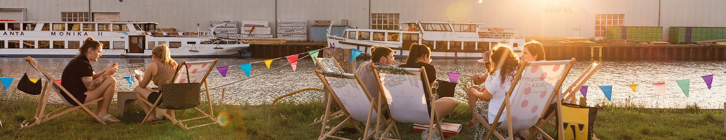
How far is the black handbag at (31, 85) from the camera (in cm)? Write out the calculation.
Edges: (18, 81), (41, 92)
Real size: about 25.2 cm
Size in the image = sqrt((41 - 18)^2 + (92 - 81)^2) = 25 px
Focal length: about 630 px
Distance from the camera = focal length * real size / size in the image = 630 * 25.2 / 25 = 635.0 cm
